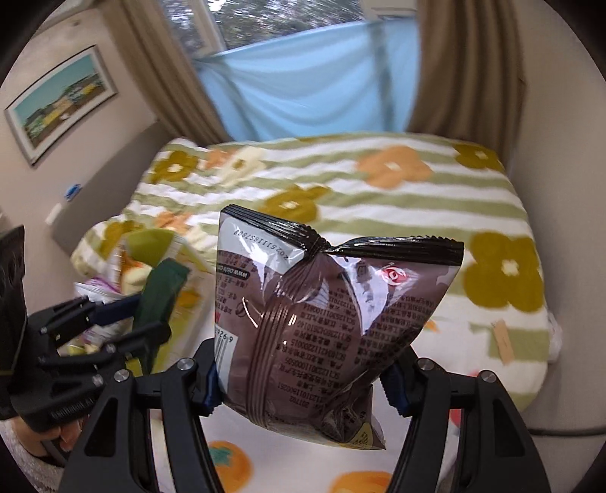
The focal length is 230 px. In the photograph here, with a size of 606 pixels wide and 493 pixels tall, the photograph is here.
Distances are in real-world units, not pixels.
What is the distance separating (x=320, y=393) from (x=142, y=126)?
180.2 centimetres

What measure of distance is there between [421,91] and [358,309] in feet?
3.620

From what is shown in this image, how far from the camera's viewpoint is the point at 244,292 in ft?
0.270

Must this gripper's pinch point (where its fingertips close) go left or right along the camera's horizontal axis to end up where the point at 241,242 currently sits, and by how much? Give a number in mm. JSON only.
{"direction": "left", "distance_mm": 26}

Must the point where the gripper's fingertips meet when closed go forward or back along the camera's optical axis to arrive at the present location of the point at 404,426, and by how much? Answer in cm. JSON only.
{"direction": "forward", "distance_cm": 7.6}

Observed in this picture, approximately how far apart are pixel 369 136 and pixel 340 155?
17.6 cm

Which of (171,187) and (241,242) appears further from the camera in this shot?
(171,187)

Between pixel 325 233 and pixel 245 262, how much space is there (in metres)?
0.580

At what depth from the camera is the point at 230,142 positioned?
130.4 centimetres

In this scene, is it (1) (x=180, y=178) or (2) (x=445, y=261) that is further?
(1) (x=180, y=178)

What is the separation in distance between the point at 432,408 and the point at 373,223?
0.625m

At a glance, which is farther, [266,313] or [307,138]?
[307,138]

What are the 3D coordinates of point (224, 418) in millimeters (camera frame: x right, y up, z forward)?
(-112, -223, 259)

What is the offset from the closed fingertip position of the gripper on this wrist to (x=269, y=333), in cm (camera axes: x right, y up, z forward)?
(-1.3, 1.2, -5.6)

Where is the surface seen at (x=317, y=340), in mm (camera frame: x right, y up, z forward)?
(4, -26, 71)

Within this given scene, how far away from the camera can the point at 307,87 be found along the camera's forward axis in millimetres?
1045

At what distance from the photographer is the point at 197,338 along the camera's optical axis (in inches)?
13.59

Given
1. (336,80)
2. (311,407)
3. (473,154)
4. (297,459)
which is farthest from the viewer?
(336,80)

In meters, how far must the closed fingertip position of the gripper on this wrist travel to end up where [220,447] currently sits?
0.275

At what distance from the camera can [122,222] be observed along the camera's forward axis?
892 mm

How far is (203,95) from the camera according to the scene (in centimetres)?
109.2

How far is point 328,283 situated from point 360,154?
905 mm

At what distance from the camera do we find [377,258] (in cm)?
7.9

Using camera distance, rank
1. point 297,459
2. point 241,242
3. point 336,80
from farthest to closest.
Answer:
1. point 336,80
2. point 297,459
3. point 241,242

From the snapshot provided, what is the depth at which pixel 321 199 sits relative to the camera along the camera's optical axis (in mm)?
757

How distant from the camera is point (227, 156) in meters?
1.149

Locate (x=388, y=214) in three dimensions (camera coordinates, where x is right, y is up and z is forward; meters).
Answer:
(0.247, 0.131, 0.648)
